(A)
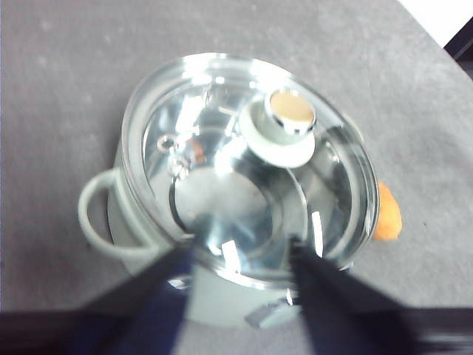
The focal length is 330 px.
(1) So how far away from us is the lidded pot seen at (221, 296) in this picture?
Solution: 0.259 m
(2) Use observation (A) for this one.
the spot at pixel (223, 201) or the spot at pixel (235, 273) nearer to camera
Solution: the spot at pixel (235, 273)
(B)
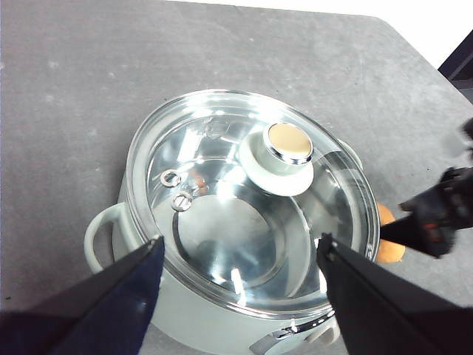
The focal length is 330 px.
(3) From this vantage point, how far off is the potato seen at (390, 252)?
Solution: 0.454 m
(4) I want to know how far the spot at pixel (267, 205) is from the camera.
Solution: 0.437 m
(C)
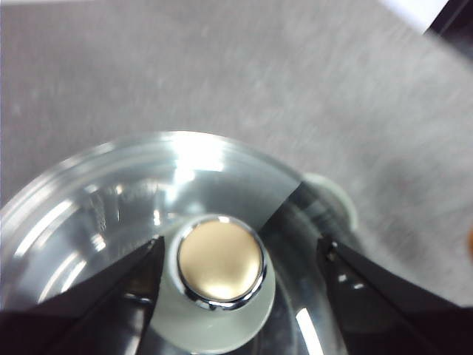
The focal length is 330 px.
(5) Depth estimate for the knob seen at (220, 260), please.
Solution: 0.157 m
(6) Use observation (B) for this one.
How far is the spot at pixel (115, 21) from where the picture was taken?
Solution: 0.617 m
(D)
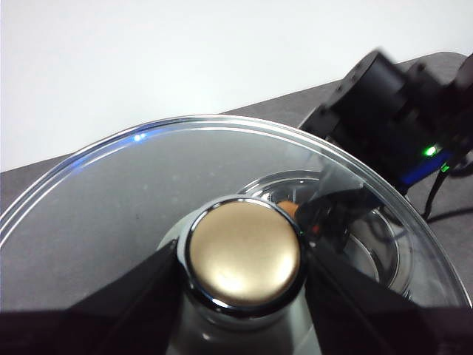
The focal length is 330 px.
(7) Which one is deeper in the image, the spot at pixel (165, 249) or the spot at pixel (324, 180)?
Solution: the spot at pixel (324, 180)
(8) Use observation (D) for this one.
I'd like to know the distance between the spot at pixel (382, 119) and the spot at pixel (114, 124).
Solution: 0.710 m
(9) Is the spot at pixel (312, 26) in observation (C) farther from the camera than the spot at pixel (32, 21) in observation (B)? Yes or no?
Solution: yes
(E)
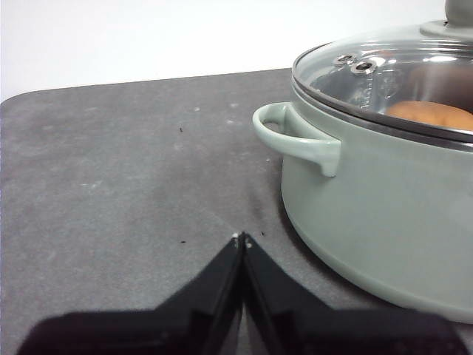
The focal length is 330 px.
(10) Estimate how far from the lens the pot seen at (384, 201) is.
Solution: 0.191 m
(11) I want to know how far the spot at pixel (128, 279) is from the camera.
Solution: 0.275 m
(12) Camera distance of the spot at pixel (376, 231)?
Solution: 0.203 m
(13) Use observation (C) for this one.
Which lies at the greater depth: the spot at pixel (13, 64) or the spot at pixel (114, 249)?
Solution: the spot at pixel (13, 64)
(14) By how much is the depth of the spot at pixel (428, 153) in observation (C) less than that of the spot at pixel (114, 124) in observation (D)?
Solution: 0.262 m
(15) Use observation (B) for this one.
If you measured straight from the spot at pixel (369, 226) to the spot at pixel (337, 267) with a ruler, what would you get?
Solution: 0.240 m
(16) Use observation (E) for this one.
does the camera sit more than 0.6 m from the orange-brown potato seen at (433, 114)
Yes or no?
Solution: no
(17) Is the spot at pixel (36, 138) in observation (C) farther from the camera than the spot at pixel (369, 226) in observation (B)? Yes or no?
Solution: yes
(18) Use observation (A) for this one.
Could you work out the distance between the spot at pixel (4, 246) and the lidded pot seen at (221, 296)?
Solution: 0.221 m
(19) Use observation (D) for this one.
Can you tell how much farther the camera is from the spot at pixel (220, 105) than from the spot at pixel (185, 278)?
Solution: 0.793 m
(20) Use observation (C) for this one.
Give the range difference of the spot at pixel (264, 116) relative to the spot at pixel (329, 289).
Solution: 0.387 m
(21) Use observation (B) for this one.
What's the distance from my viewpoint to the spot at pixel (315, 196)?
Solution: 0.397 m
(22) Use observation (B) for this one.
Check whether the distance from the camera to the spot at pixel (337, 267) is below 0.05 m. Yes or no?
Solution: no
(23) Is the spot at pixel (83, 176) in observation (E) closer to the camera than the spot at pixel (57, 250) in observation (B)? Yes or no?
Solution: no
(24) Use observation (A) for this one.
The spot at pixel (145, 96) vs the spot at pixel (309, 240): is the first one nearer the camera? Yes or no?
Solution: yes
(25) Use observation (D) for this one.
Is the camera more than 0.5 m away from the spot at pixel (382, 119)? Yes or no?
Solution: no
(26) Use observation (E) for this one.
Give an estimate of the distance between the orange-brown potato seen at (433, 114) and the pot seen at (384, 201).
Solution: 0.122 m
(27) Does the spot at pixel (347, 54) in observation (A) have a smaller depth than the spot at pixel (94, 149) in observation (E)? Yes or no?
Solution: no
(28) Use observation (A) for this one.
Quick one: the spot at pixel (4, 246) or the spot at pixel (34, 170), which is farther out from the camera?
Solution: the spot at pixel (34, 170)
